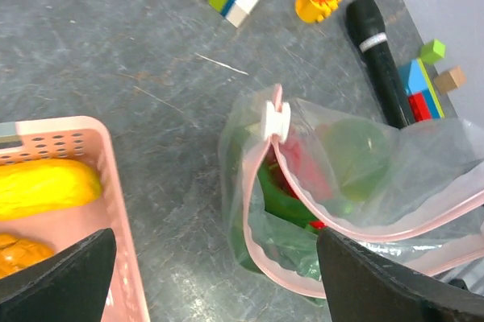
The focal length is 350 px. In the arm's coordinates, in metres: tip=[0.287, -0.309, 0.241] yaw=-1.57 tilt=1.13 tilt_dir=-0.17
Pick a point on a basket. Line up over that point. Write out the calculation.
Basket: pixel (115, 202)
Going straight down, the gripper lands at: (140, 257)
Offset right in the image ≈ -0.033 m
Offset up in the image ≈ 0.040 m
Image right, in the arm's axes = (cos(yaw), sin(yaw)) = (cos(-1.57), sin(-1.57)) = (0.001, -1.000)
Image up, in the arm's axes = (-sin(yaw), cos(yaw)) = (1.000, 0.001)
Move = offset right * image right + offset up * image up = -0.033 * (0.001, -1.000) + 0.040 * (1.000, 0.001) = (0.040, 0.033) m
Goal = tip + move = (0.287, -0.309) + (0.040, 0.033) = (0.327, -0.276) m
Length of the move = sqrt(0.040^2 + 0.033^2) = 0.052 m
Lined up before moving (within 0.02 m)? 0.052 >= 0.02, so no
